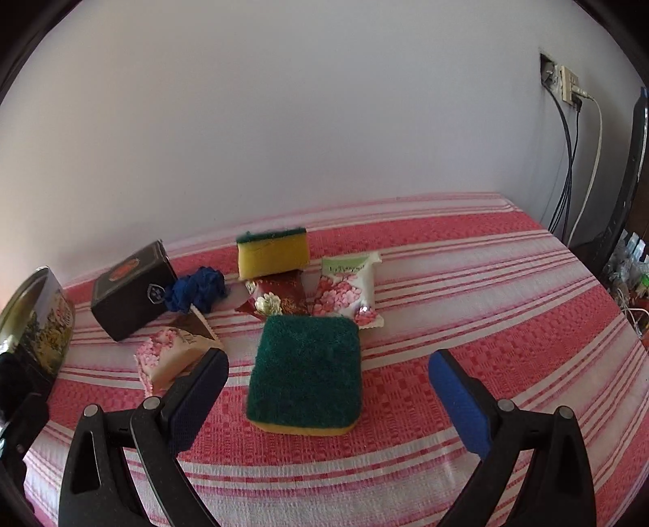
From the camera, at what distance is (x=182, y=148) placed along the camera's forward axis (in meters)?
0.240

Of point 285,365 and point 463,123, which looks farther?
point 463,123

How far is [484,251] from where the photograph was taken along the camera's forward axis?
23.2cm

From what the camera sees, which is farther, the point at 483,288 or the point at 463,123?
the point at 463,123

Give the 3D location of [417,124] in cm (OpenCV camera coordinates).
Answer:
(11.9, -19.7, 27.4)

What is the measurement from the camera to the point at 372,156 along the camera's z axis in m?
0.297

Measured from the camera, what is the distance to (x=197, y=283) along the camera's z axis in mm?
198

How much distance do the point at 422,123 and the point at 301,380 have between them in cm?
32.9

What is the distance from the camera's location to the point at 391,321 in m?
0.179

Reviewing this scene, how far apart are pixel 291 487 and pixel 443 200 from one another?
0.364 m

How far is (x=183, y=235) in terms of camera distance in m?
0.312

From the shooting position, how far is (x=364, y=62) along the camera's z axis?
0.212m

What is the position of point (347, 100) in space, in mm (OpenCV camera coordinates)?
(23, -203, 244)

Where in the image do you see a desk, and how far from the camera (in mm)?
(467, 292), 193 mm

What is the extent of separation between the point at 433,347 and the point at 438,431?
0.061 m

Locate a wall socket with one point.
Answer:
(568, 83)

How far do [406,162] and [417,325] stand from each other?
9.36 inches

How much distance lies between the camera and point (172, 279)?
0.197m

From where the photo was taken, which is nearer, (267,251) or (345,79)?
(267,251)

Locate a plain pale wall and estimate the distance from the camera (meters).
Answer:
(284,122), 0.250 meters
